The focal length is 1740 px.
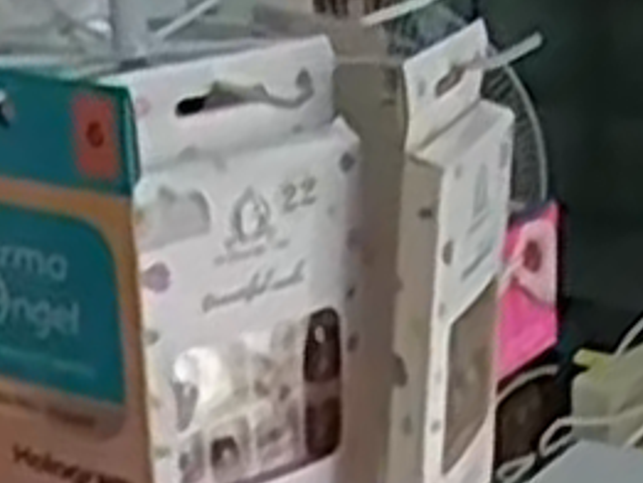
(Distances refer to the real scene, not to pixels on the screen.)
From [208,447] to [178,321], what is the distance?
0.129 ft

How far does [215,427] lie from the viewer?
18.24 inches

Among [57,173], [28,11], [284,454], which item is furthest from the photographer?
[28,11]

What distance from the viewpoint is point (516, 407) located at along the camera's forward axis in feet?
4.580

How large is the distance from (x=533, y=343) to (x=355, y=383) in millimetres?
294

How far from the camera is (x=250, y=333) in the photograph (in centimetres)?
45.8

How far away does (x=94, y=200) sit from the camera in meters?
0.419

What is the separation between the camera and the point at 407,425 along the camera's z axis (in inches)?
18.22

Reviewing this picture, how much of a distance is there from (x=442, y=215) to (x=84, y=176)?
9.2 cm

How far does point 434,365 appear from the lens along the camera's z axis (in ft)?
1.502

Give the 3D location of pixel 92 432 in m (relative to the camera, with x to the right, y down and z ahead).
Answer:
(-0.058, 0.048, 0.443)

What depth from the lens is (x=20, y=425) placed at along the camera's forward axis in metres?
0.457

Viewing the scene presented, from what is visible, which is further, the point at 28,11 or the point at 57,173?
the point at 28,11

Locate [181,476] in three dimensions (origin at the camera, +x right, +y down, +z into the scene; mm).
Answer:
(-37, 62, 459)

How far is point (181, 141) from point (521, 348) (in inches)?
13.91

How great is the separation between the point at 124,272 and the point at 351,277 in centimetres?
7.4

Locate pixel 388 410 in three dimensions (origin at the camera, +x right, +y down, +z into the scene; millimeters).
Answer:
(18, 46, 470)

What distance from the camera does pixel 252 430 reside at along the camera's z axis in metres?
0.471

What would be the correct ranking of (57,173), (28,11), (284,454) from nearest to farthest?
(57,173)
(284,454)
(28,11)

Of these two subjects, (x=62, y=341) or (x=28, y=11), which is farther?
(x=28, y=11)

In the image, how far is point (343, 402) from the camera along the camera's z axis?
48.2 cm

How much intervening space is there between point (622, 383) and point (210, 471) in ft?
2.699

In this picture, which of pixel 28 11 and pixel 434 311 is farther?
pixel 28 11
